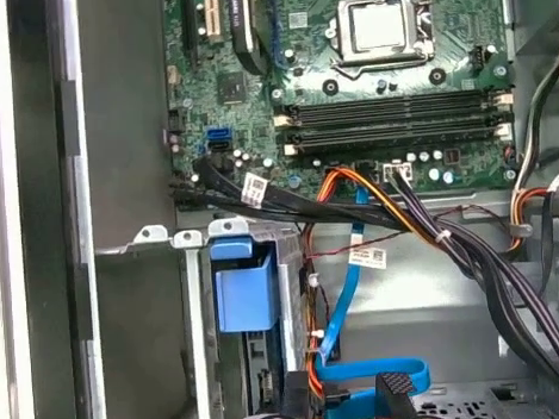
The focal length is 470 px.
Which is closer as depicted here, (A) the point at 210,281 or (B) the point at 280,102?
(A) the point at 210,281

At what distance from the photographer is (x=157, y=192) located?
1.054 ft

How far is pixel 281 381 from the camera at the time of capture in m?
0.211

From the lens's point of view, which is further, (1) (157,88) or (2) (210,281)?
(1) (157,88)

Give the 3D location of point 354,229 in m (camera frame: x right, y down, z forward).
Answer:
(0.047, 0.012, 0.294)

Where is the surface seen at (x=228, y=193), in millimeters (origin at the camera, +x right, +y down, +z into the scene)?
(-30, -10, 286)

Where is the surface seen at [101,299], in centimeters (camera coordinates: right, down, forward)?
(-8.9, 4.6, 24.5)

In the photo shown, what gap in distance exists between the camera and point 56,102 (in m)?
0.199

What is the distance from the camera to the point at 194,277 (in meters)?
0.207

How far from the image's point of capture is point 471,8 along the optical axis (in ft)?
1.060

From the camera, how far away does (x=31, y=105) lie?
7.84 inches

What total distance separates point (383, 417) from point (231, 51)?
0.937ft

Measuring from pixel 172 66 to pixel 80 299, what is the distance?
210mm

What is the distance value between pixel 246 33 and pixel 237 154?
8.8cm

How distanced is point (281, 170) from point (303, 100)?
0.053 meters

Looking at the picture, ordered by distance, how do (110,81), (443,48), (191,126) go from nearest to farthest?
(110,81), (443,48), (191,126)

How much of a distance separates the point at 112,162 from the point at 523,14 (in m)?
0.280

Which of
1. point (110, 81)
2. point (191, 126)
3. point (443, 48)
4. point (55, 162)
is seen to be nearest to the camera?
point (55, 162)

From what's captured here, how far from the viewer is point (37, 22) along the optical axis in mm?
200

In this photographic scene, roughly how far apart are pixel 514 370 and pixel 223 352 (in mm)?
235

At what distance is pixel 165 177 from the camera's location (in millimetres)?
337

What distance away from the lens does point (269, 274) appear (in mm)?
207

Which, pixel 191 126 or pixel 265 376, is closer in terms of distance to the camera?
pixel 265 376
